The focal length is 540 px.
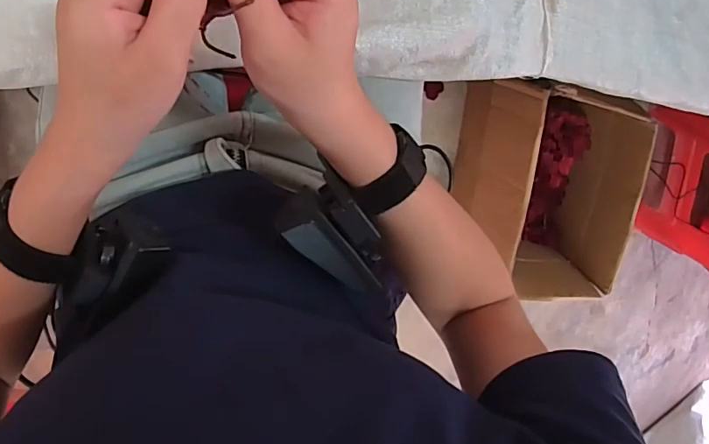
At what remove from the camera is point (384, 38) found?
0.371 metres

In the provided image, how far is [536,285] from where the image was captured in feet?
3.296

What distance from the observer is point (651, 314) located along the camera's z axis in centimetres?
156.8

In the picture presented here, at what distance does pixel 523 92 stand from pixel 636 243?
845 mm

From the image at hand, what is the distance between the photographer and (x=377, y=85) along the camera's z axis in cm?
40.6

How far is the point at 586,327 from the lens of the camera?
1.493 metres

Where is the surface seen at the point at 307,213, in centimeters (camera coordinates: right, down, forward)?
(-2.5, -0.4, 28.2)

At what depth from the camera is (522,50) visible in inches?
16.43

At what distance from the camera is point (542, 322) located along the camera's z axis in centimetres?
134.5

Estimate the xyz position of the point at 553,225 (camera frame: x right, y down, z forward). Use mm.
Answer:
(467, 0, 1180)

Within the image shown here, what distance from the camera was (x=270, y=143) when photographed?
0.401 m

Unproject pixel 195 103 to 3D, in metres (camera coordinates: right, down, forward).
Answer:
(-0.124, -0.097, 0.413)

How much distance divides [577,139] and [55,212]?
44.25 inches

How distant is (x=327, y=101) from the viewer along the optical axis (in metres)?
0.245
